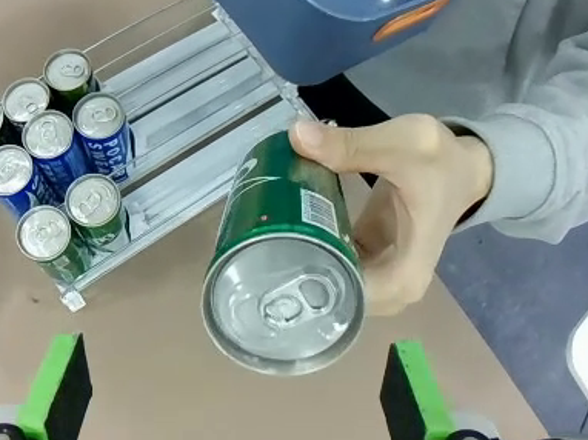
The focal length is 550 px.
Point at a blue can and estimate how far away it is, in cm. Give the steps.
Position in the image: (48, 133)
Opposite edges: (37, 165), (74, 140)
Size in the image = √((74 − 37)² + (165 − 140)²) = 45 px
Physical size ≈ 4.4 cm
Depth = focal length × physical size / size in the image = 550 × 4.4 / 45 = 53.8 cm
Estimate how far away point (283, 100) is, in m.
0.700
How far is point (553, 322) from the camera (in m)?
1.595
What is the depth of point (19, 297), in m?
0.602
